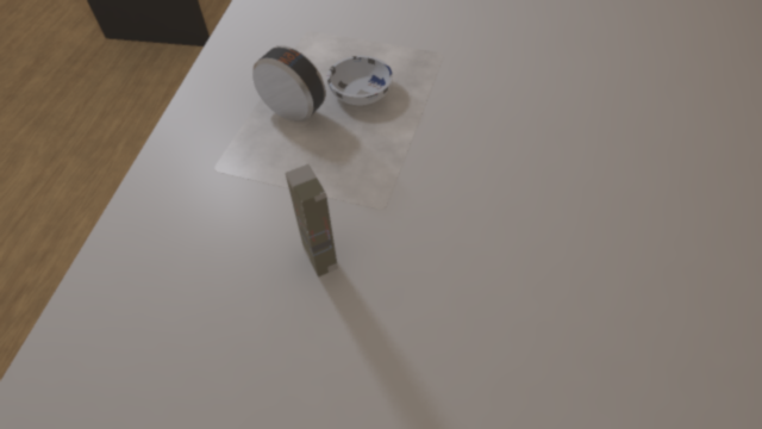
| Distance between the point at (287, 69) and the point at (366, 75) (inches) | 5.5 |
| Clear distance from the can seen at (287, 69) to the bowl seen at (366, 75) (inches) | 0.7 |
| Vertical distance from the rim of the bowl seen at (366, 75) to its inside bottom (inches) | 0.8 |
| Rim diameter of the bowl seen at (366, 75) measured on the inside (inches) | 2.9 |
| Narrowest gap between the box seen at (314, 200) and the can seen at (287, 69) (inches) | 6.3 |
